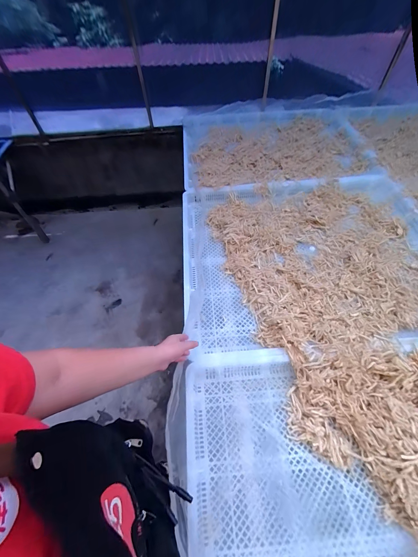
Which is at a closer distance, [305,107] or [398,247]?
[398,247]

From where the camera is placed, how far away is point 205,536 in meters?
0.52

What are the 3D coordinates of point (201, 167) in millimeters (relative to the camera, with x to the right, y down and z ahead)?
(-42, -588, 1279)

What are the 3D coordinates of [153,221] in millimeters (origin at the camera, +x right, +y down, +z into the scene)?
(-432, -445, 1890)

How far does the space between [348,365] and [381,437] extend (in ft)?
0.54

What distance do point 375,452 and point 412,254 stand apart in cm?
72.2

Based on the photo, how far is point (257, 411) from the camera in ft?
2.14

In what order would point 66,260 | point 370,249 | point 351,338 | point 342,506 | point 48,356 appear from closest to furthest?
1. point 48,356
2. point 342,506
3. point 351,338
4. point 370,249
5. point 66,260

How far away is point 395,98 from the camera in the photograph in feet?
4.97

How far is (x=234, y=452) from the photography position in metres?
0.60

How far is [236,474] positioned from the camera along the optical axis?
57.9 cm

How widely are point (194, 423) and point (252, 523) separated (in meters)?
0.23

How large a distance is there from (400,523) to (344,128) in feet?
5.76

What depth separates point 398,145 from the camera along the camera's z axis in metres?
1.32

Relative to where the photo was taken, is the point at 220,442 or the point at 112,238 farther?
the point at 112,238

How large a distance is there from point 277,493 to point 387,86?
211.2 centimetres

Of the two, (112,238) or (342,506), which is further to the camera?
(112,238)

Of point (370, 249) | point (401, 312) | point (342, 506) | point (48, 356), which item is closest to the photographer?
point (48, 356)

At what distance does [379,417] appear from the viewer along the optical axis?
0.60 meters

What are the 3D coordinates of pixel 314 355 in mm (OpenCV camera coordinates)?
(294, 213, 672)

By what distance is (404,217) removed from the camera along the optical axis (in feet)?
3.26

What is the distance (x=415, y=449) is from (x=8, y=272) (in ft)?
7.34

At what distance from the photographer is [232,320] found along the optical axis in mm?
806
